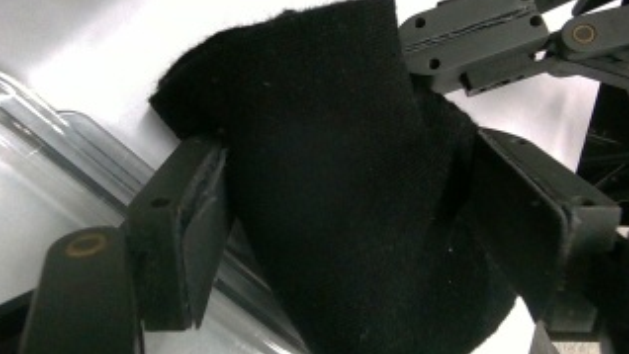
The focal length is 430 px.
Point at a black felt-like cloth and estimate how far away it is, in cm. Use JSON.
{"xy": [349, 143], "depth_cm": 9.4}
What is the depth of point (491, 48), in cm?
10.8
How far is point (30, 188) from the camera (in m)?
0.086
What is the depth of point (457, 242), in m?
0.092
